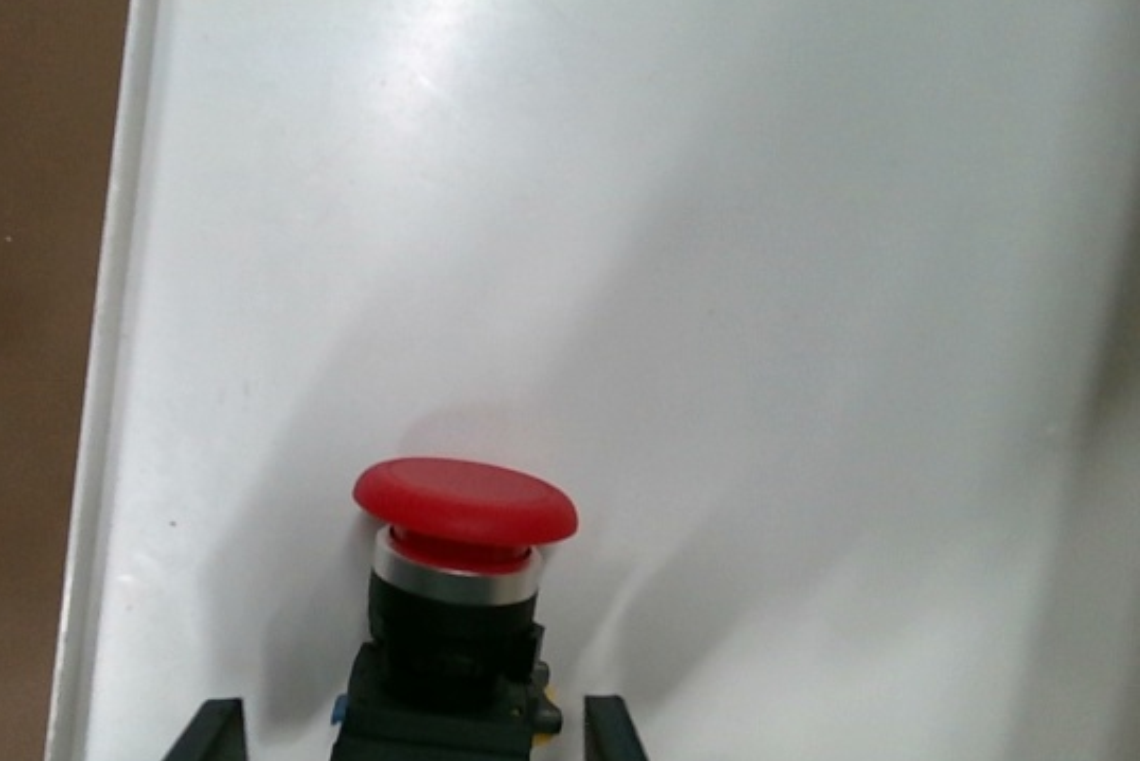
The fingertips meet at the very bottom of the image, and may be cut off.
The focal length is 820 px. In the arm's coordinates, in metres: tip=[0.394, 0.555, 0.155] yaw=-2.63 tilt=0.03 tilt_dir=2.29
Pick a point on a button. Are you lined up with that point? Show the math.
Button: pixel (443, 643)
Spot straight below the gripper: (412, 730)
Gap right in the picture ≈ 0.006 m
Gap up in the picture ≈ 0.030 m
Picture right, in the arm's axes = (cos(yaw), sin(yaw)) = (cos(-2.63), sin(-2.63)) = (-0.872, -0.490)
Picture up, in the arm's axes = (-sin(yaw), cos(yaw)) = (0.490, -0.872)
Move = gap right × picture right + gap up × picture up = 0.006 × (-0.872, -0.490) + 0.030 × (0.490, -0.872) = (0.009, -0.029) m
Goal = tip + move = (0.394, 0.555) + (0.009, -0.029) = (0.403, 0.526) m
Distance to move = √(0.009² + (-0.029)²) = 0.030 m
Lined up (within 0.02 m)? 0.030 ≥ 0.02, so no
